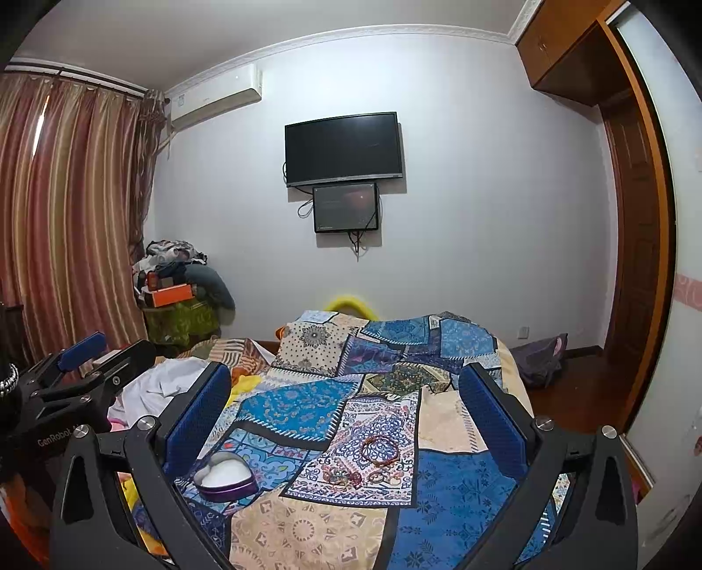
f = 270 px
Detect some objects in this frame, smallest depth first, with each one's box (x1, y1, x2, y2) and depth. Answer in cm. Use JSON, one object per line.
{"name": "purple heart-shaped box", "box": [193, 452, 258, 502], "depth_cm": 32.5}
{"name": "patchwork bedspread", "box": [176, 311, 531, 570], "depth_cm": 38.5}
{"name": "white cloth", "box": [107, 357, 209, 428], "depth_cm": 75.7}
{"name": "gray bag", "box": [511, 333, 567, 388], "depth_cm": 132.5}
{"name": "white air conditioner", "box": [171, 64, 262, 130], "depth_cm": 145.8}
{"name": "orange box", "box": [144, 284, 193, 308], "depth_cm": 145.9}
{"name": "black flat-screen television", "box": [285, 112, 403, 187], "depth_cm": 149.2}
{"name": "black monitor", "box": [313, 182, 379, 233], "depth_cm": 158.7}

